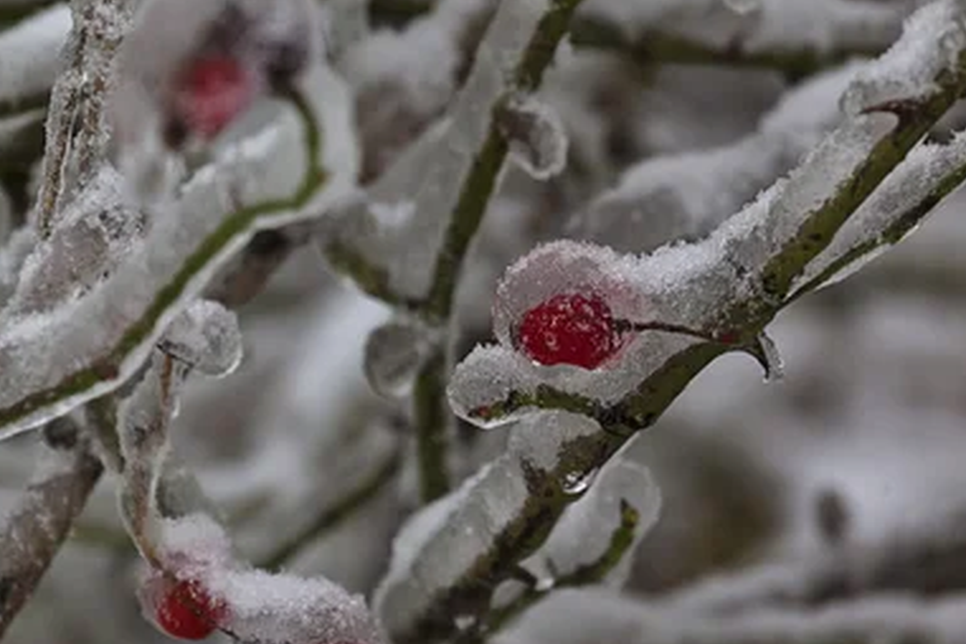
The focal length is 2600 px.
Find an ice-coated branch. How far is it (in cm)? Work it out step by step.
Position in the image: (670, 366)
Edge pixels: (386, 624), (954, 46)
Span in the image = √((954 − 386)² + (624 − 46)²) = 810 px
True span ≈ 6.1 cm
Distance = focal length × true span ÷ span in the image = 2600 × 6.1 ÷ 810 = 19.6 cm
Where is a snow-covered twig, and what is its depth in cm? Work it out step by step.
Position in the image: (734, 36)
Edge pixels: (574, 21), (898, 26)
Span in the image = √((898 − 574)² + (26 − 21)²) = 324 px
True span ≈ 3.7 cm
Distance = focal length × true span ÷ span in the image = 2600 × 3.7 ÷ 324 = 29.7 cm
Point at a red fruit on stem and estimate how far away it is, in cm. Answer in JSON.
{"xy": [569, 330], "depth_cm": 19.4}
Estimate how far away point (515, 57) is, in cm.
23.8
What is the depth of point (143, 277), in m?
0.17
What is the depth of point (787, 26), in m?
0.30
